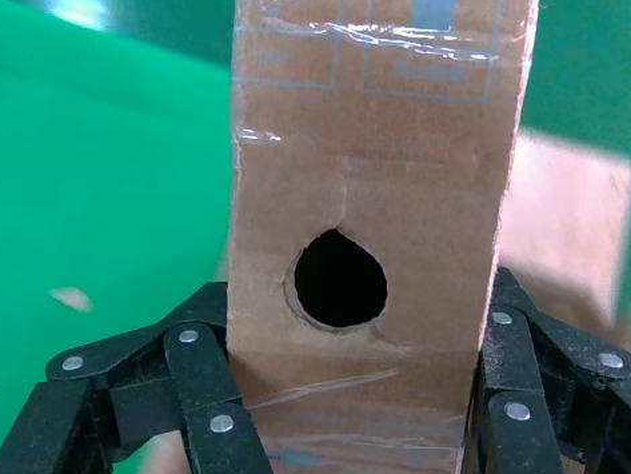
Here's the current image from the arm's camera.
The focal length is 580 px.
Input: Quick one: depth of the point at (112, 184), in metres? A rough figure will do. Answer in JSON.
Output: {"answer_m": 0.58}
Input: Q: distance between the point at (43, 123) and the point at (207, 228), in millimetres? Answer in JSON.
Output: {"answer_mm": 194}
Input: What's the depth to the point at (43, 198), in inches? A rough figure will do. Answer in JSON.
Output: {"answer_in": 23}
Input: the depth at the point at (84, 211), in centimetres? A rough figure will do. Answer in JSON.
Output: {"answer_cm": 58}
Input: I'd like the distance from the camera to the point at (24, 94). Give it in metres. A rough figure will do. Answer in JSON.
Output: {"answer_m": 0.58}
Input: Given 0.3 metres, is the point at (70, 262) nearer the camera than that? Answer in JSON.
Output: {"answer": false}
